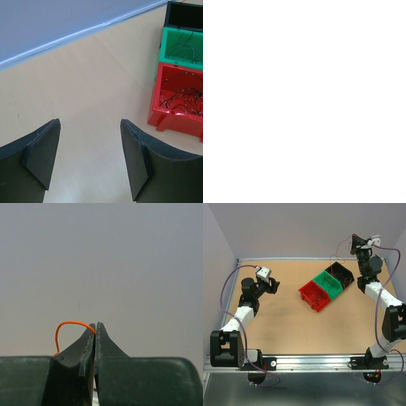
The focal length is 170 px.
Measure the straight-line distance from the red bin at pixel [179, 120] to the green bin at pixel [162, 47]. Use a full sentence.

The red bin at pixel [179, 120] and the green bin at pixel [162, 47] sit about 0.171 m from each other.

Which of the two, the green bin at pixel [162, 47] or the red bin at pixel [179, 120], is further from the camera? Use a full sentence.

Of the green bin at pixel [162, 47] and the red bin at pixel [179, 120], the more remote from the camera is the green bin.

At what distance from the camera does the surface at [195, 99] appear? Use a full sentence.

The camera's distance to the surface at [195, 99] comes out to 0.381 m.

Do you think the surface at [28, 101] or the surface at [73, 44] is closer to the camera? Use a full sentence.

From the camera's viewpoint, the closer of the surface at [28, 101] and the surface at [73, 44] is the surface at [28, 101].

